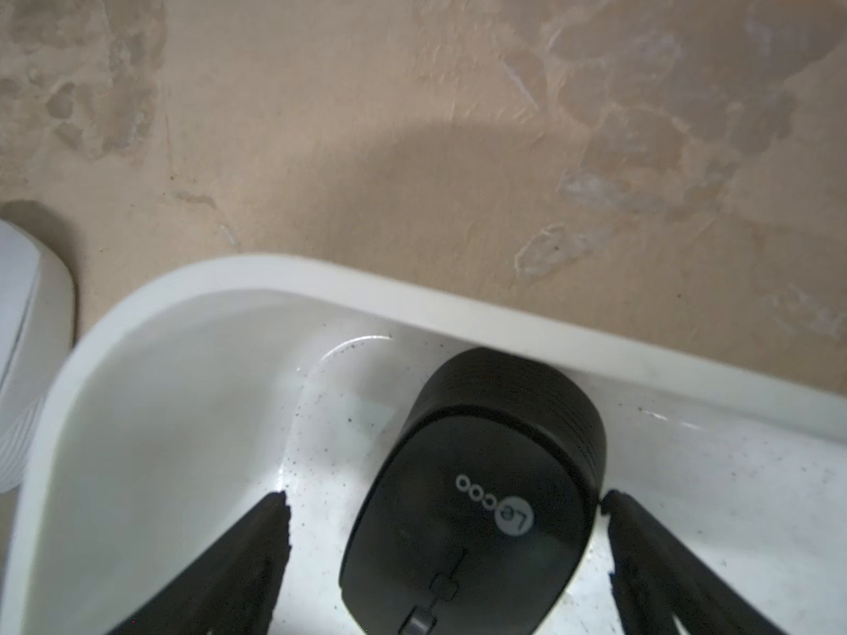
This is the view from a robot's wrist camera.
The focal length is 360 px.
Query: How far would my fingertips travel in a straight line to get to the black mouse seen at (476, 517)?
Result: The gap is 11 mm.
